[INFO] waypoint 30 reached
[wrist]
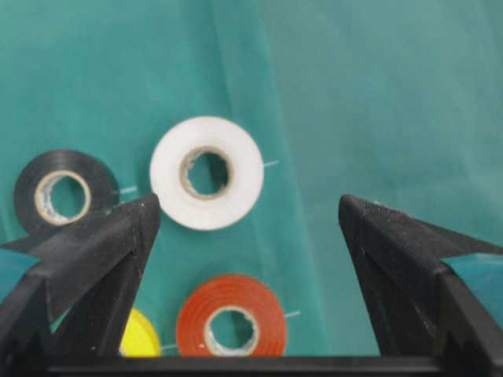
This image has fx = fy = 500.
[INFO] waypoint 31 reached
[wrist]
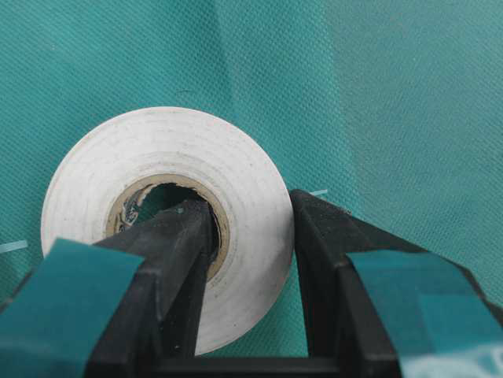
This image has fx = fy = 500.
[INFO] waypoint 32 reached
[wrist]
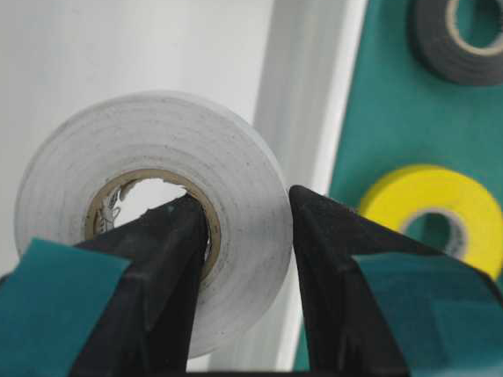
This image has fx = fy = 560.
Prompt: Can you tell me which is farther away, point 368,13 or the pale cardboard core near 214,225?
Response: Point 368,13, it's more distant.

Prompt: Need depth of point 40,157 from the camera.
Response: That's 14.0cm.

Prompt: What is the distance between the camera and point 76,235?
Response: Approximately 14.5cm.

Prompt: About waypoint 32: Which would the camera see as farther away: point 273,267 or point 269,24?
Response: Point 269,24.

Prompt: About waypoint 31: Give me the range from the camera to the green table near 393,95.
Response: It's roughly 16.6cm from the lens.

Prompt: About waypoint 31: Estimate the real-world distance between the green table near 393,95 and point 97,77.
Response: Around 9.7cm.

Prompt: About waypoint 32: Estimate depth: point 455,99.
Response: It's about 29.7cm away.

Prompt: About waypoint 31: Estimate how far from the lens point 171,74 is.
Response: Looks like 16.0cm.

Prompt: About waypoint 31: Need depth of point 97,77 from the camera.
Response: The depth is 16.0cm.

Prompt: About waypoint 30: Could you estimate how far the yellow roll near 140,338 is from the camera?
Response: Its depth is about 34.4cm.

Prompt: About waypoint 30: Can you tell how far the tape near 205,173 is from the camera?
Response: Around 36.2cm.

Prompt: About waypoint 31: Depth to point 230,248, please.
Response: I'd say 14.8cm.

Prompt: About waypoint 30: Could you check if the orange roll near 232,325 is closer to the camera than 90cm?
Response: yep

